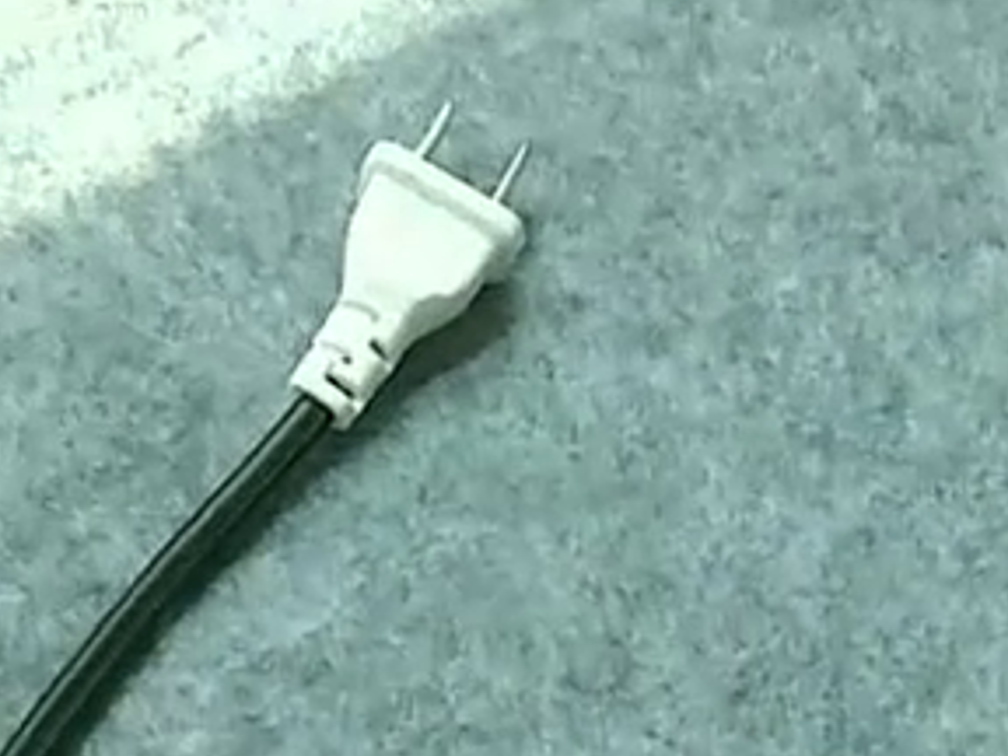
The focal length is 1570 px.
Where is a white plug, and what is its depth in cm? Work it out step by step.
Position in the image: (428, 236)
Opposite edges: (345, 248), (478, 291)
Apparent size = √((478 - 345)² + (291 - 248)²) = 140 px
Physical size ≈ 1.9 cm
Depth = focal length · physical size / apparent size = 1570 · 1.9 / 140 = 21.3 cm
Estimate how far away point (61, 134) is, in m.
0.223
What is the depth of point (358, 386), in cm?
21.4
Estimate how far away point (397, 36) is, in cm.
24.9
